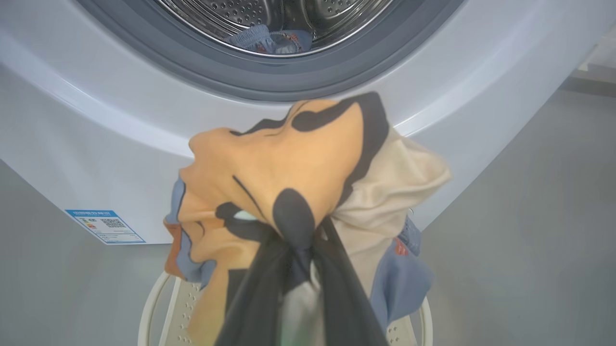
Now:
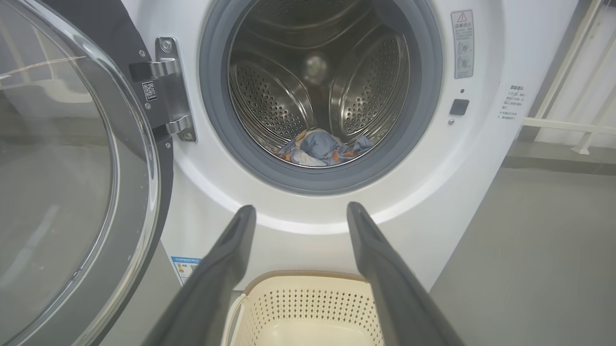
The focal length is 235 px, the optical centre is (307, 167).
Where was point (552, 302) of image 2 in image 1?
[566, 236]
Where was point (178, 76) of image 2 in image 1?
out of view
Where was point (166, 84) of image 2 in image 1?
out of view
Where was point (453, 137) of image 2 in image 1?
out of view
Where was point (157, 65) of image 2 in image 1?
out of view
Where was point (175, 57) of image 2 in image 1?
out of view
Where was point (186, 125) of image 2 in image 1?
out of view
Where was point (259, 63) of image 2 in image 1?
out of view
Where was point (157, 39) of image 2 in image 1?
out of view
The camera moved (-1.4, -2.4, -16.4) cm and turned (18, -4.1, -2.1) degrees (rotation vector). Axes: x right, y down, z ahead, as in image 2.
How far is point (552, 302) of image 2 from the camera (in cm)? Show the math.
Match in image 1: (566, 236)
Lens distortion: too large to triangulate
Estimated depth: about 51.4 cm
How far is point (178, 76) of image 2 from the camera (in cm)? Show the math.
Match in image 1: out of view, so can't triangulate
Estimated depth: about 29.2 cm
